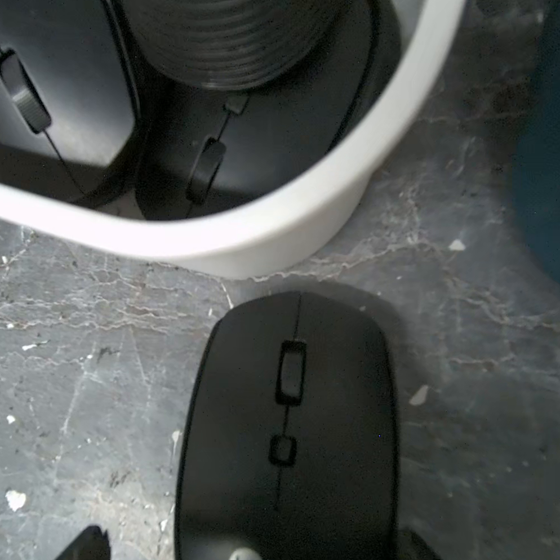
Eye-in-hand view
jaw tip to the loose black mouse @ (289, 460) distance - 2.2 cm
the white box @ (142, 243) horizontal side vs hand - left
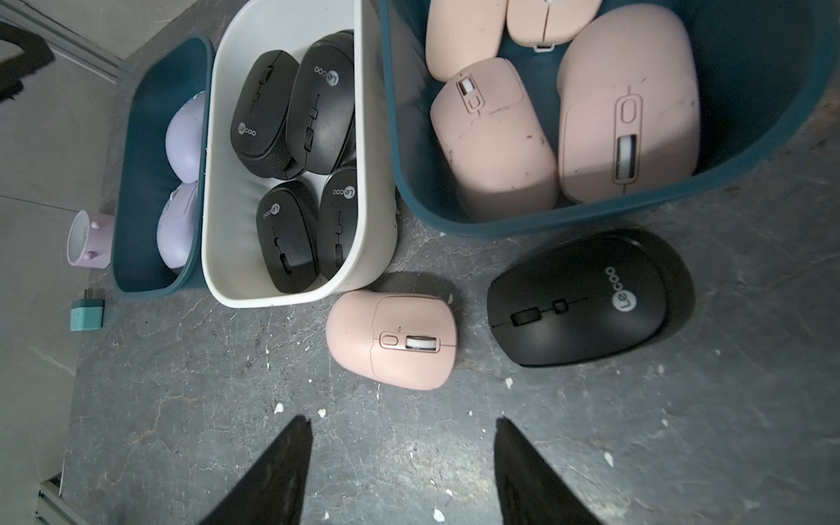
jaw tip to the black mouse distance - 11.1 cm
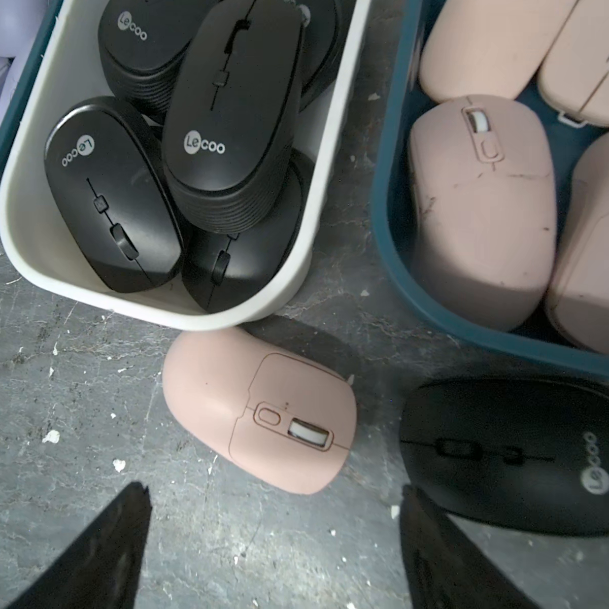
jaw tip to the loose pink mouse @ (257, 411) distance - 6.2 cm
